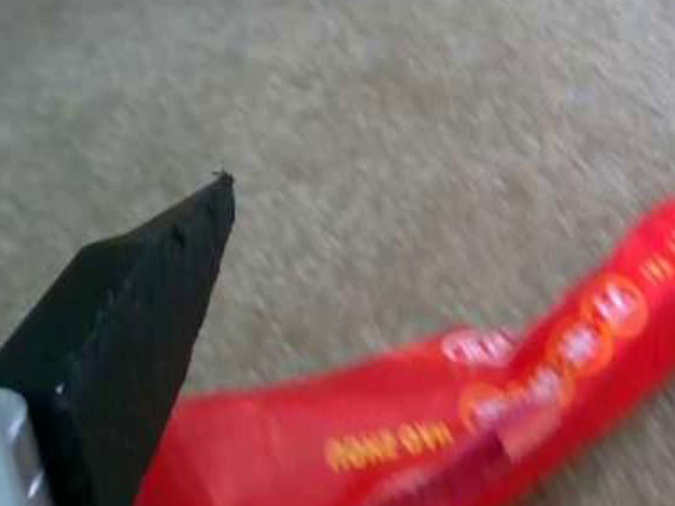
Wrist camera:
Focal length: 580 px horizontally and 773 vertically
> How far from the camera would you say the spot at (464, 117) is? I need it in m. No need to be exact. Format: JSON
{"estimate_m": 0.28}
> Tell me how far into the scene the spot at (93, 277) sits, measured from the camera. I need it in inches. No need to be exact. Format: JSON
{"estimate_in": 4}
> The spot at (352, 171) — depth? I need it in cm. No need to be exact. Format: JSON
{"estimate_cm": 27}
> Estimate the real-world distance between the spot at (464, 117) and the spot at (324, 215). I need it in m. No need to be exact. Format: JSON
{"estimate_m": 0.08}
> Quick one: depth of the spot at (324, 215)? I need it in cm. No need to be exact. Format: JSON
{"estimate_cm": 25}
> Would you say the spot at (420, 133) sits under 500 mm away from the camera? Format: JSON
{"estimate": true}
